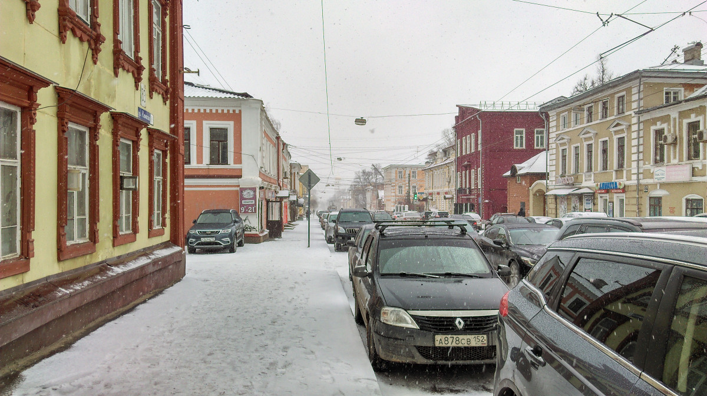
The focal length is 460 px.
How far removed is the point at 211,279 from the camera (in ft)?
35.3

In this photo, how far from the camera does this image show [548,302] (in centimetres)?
265

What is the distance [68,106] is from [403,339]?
5.22 meters

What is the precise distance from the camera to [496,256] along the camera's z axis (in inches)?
461

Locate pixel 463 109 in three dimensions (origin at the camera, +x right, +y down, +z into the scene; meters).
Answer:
(13.62, -10.86, 57.19)

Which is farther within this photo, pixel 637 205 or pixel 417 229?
pixel 637 205

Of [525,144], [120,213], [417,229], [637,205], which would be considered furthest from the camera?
[525,144]

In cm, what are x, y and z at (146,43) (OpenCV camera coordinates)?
(-431, -323, 969)

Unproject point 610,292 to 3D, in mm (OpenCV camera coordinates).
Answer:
(1194, 439, 2152)

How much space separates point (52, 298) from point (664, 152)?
2795cm

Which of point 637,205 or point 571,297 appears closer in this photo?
point 571,297

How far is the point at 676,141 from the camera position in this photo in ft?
77.4

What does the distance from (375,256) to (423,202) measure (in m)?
73.2

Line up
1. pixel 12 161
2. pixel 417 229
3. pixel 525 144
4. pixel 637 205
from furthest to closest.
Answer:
pixel 525 144 > pixel 637 205 > pixel 417 229 > pixel 12 161

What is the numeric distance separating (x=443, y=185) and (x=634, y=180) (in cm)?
4012

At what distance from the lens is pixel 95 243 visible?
7.04 m

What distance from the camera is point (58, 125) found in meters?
5.96

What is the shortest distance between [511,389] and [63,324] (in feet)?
17.8

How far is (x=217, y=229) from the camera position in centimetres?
1694

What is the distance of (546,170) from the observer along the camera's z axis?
3738 cm

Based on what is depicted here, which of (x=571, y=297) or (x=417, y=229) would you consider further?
(x=417, y=229)

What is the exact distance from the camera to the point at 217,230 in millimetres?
16891

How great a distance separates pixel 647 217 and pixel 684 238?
17.6 feet
